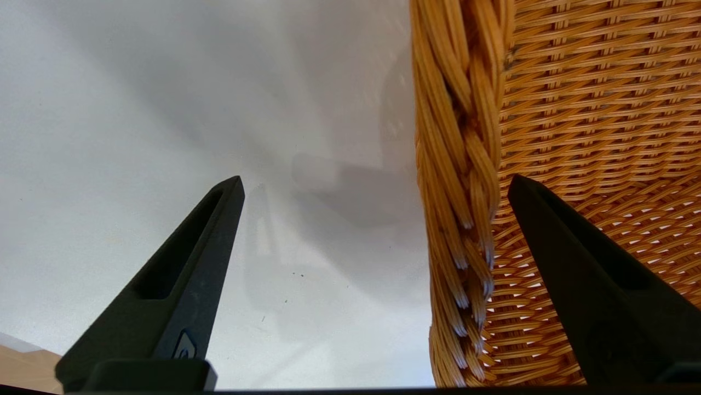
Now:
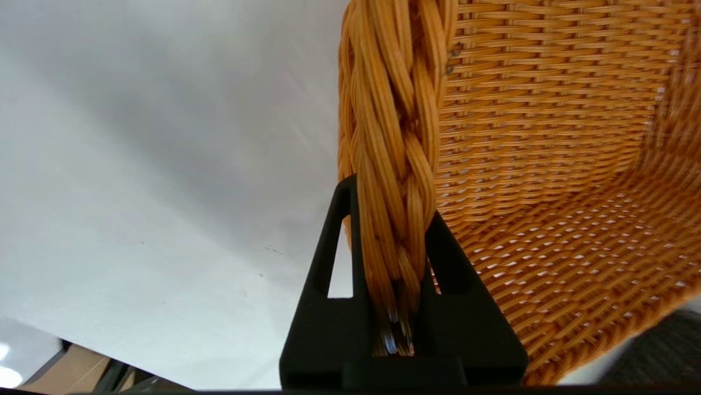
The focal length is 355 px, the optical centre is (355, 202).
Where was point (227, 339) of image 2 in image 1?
[244, 364]
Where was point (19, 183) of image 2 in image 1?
[9, 191]
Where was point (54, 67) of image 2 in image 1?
[45, 54]
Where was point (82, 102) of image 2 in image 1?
[80, 98]
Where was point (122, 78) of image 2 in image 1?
[128, 70]
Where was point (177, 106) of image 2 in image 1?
[195, 107]
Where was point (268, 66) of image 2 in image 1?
[310, 60]
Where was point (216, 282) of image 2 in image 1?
[235, 307]
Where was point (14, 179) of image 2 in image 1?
[3, 186]
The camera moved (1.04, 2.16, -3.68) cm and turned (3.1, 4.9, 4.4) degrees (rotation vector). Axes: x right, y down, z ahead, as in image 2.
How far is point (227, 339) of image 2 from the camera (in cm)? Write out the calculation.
Same point in image 1: (244, 364)
Lens distortion: small
Without the rotation = (244, 364) rotated by (-3.1, -4.9, -4.4) degrees = (220, 403)
Disparity in y = 403 - 339 = 64 px
Pixels from centre = 403 - 202 = 201 px
Depth = (focal length · move down - pixels from centre · move ahead) / disparity = (355 · 2.16 - 201 · (-3.68)) / 64 = (766.8 - (-739.68)) / 64 = 1506.48 / 64 = 23.5 cm
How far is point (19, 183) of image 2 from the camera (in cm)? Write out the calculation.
Same point in image 1: (9, 191)
Lens distortion: small
Without the rotation = (9, 191) rotated by (-3.1, -4.9, -4.4) degrees = (-56, 240)
Disparity in x = -56 - 19 = -75 px
Pixels from centre = -56 - 355 = -411 px
Depth = (focal length · move right - pixels from centre · move ahead) / disparity = (355 · 1.04 - (-411) · (-3.68)) / (-75) = (369.2 - 1512.48) / (-75) = -1143.28 / (-75) = 15.2 cm
